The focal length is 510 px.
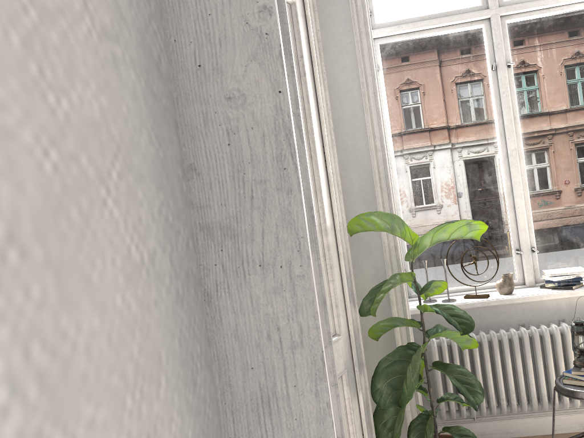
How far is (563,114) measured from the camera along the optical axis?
11.5 ft

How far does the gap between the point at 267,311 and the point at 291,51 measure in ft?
3.88

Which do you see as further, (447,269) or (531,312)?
(447,269)

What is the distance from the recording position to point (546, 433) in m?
3.35

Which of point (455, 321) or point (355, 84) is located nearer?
point (455, 321)

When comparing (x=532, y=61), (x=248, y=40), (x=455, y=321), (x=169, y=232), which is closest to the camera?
(x=169, y=232)

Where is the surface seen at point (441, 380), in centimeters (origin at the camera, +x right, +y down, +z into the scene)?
(96, 101, 325)

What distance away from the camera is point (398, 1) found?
3.62m

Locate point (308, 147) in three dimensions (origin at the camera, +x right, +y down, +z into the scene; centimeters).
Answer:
(8, -36, 239)

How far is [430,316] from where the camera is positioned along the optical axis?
3425mm

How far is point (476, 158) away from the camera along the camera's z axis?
11.8 ft

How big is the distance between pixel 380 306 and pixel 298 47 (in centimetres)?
166

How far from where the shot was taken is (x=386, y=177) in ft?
10.3

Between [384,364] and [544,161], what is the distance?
6.53 feet

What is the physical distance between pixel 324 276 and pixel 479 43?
224cm

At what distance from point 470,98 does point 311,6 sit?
1.58 meters

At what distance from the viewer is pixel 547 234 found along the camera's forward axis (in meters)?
3.55

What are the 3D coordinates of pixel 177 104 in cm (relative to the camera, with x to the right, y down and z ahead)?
(-5, -5, 23)

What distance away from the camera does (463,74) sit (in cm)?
358

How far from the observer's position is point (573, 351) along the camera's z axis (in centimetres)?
294

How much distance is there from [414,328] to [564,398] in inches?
39.1

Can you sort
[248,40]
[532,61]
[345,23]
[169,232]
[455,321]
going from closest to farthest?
[169,232], [248,40], [455,321], [345,23], [532,61]
